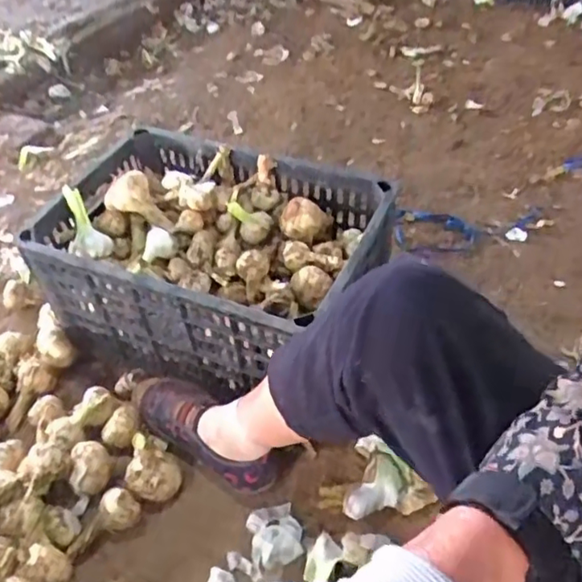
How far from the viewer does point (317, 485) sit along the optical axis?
761 mm

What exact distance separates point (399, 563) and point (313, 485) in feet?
1.666

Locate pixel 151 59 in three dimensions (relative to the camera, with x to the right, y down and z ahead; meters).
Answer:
(-0.362, -0.603, 1.554)

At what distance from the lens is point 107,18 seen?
152.3 centimetres

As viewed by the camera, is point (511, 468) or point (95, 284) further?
point (95, 284)

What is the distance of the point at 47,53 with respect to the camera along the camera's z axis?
140.4cm

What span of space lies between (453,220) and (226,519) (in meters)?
0.668

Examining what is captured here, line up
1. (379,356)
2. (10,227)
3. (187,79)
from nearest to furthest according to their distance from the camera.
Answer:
(379,356) → (10,227) → (187,79)

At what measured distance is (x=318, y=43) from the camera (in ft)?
5.003

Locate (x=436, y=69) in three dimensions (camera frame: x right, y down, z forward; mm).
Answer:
(368, -558, 1507)

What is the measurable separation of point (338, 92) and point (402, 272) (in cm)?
108.4

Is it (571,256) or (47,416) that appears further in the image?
(571,256)

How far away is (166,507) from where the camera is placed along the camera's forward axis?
2.415 ft

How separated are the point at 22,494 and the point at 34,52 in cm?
110.3

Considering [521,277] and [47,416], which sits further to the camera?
[521,277]

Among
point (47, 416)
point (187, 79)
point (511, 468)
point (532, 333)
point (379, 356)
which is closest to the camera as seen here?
point (511, 468)

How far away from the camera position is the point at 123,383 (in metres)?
0.838

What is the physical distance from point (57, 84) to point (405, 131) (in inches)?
32.46

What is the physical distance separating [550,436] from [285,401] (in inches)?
12.05

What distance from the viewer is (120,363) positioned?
3.007ft

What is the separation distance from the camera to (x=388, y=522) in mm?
720

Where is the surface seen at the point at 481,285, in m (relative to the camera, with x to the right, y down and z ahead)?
(0.315, -0.009, 0.989)

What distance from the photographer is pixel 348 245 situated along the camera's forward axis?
852 millimetres
